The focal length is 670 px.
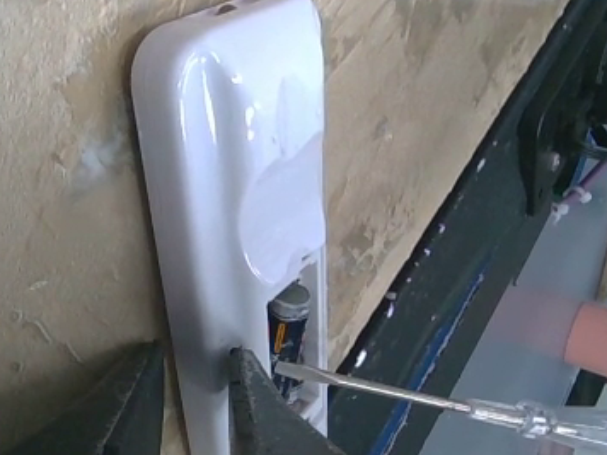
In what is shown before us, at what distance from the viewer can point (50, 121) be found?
109 millimetres

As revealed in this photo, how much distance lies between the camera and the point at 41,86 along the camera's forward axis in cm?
10.6

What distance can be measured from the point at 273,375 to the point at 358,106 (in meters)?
0.086

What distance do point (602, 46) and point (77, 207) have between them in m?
0.345

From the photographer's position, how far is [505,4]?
0.290 m

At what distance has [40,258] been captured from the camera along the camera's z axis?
114 millimetres

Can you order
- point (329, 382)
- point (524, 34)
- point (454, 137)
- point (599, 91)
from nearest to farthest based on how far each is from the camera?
point (329, 382) < point (454, 137) < point (524, 34) < point (599, 91)

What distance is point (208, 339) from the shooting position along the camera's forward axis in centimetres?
14.0

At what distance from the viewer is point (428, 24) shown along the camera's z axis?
22.9cm

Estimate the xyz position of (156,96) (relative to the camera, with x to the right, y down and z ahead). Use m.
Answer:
(-0.026, -0.023, 0.116)

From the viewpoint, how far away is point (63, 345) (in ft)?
0.407

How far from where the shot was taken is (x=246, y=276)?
0.451ft

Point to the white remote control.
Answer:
(229,162)

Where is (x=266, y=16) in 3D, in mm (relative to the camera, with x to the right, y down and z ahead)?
(-7, -39, 126)

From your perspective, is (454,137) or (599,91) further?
(599,91)

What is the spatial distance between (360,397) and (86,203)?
6.49 inches

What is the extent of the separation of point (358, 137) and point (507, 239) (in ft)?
0.613
